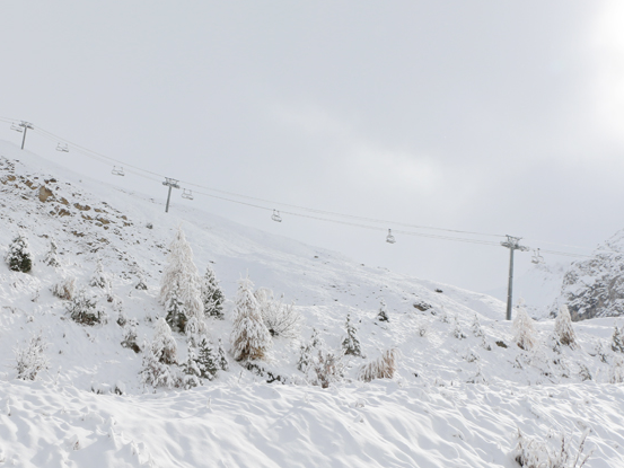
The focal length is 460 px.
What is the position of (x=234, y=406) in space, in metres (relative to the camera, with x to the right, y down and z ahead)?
(-1.29, 2.71, 7.16)

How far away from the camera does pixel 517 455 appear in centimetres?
764

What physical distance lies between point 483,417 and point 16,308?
13.9 meters

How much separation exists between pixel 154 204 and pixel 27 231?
20414mm

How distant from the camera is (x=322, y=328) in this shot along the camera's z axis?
21.3 metres

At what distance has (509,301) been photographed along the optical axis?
36.8m

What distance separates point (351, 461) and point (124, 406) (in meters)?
3.24

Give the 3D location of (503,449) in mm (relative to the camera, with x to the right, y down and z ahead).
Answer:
(2824, 3320, 7909)

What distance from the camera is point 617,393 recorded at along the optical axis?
11.7 meters

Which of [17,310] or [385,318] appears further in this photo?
[385,318]

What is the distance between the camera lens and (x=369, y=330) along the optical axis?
72.5 ft

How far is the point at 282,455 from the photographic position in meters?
6.16

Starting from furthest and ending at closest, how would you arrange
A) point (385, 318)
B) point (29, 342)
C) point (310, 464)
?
point (385, 318) > point (29, 342) > point (310, 464)

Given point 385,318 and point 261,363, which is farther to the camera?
point 385,318

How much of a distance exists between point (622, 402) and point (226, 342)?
11549mm

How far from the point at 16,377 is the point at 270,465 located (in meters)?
8.40

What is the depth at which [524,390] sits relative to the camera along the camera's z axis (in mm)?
11079

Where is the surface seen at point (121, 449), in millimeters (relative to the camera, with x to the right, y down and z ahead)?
(-2232, 2497, 5043)

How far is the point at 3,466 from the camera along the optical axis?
4243 mm

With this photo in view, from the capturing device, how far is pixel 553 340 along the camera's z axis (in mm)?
25560

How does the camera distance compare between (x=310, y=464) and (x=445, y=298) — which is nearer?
(x=310, y=464)

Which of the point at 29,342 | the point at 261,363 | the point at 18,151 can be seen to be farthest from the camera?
the point at 18,151

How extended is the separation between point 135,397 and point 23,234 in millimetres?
13608
